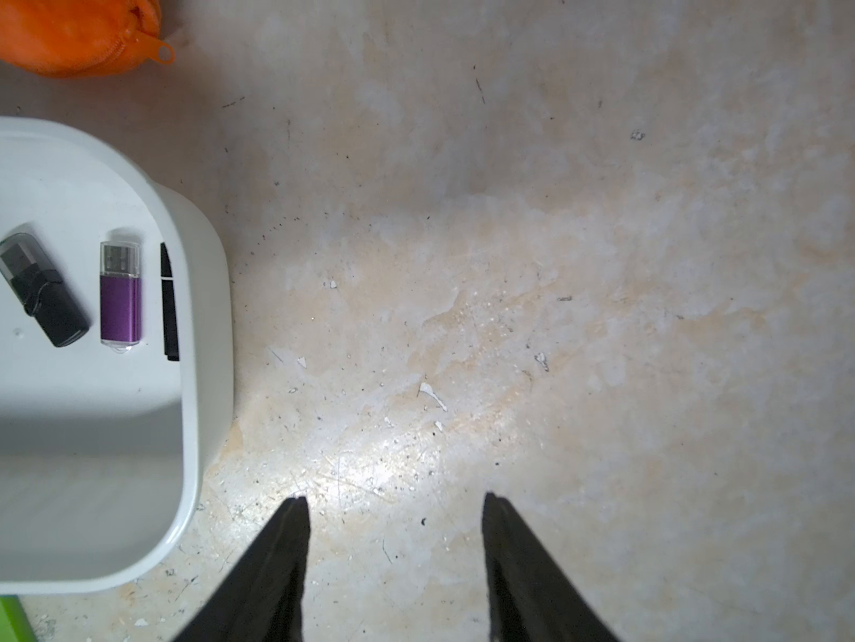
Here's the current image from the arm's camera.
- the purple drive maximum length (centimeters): 5.4
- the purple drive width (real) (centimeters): 2.0
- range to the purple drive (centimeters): 18.1
